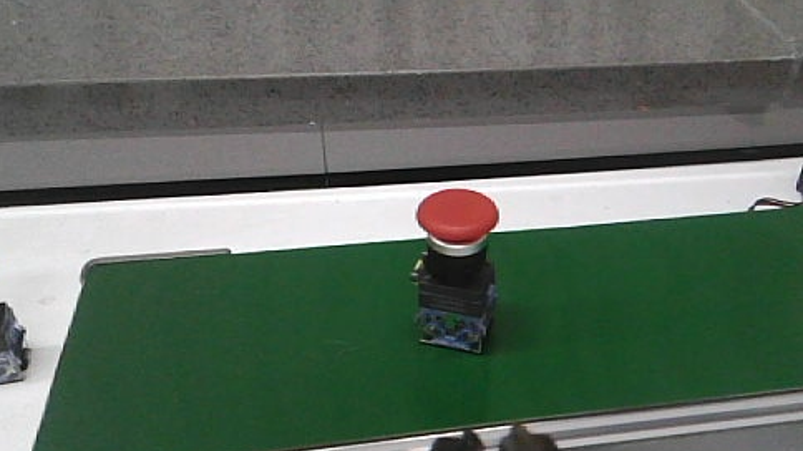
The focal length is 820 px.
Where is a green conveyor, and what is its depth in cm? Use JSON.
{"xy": [216, 355], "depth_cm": 40.3}
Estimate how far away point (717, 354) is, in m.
0.417
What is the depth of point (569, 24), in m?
0.683
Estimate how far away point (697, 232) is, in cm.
50.0
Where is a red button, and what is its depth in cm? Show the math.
Position in the image: (455, 214)
Edges: (417, 216), (498, 216)
Size in pixels = 498 - 417 = 81 px
Actual size: about 3.8 cm
Depth = focal length * actual size / size in pixels = 820 * 3.8 / 81 = 38.5 cm
